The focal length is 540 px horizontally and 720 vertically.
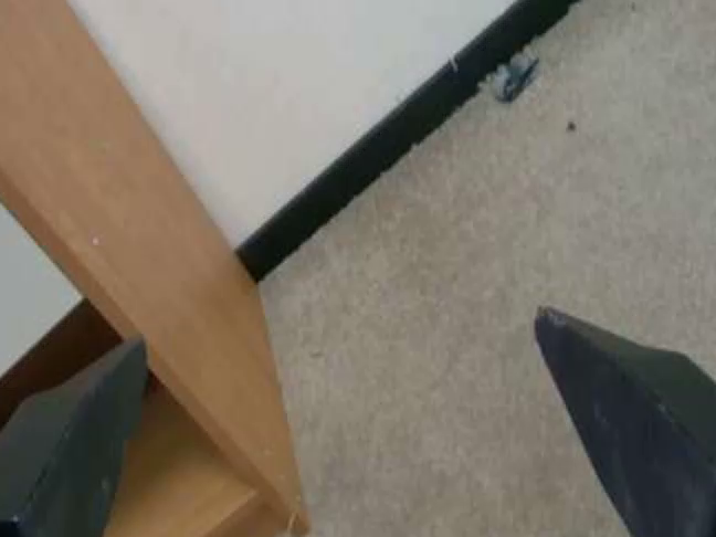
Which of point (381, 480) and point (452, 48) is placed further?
point (452, 48)

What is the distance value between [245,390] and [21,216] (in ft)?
0.888

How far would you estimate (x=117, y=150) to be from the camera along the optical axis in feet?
1.653

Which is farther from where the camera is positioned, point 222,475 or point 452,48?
point 452,48

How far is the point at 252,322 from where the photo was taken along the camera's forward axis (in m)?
0.673

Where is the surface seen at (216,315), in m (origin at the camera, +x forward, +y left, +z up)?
(0.555, 0.151, -0.037)

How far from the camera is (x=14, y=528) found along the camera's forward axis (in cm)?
7.5

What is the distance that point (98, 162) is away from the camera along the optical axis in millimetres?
447

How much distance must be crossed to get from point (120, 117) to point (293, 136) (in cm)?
24.4

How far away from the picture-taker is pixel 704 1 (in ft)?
2.259

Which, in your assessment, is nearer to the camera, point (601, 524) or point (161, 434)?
point (601, 524)

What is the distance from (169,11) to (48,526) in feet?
2.001

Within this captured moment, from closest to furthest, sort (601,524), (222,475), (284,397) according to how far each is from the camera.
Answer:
1. (601,524)
2. (222,475)
3. (284,397)

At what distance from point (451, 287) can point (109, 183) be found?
0.376 m

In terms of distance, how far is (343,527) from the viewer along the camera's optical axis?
527 mm

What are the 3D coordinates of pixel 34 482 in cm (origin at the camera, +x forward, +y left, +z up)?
(8.1, 5.3, -2.6)

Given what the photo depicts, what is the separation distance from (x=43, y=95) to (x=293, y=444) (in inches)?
14.51

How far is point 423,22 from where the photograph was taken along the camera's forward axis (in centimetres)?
73.5

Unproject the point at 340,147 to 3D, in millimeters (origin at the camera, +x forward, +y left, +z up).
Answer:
(769, 26, 128)

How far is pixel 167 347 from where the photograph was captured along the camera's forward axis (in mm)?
412

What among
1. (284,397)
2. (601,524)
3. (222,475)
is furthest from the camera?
(284,397)

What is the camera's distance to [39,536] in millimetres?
80

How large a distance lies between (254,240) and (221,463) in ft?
0.995
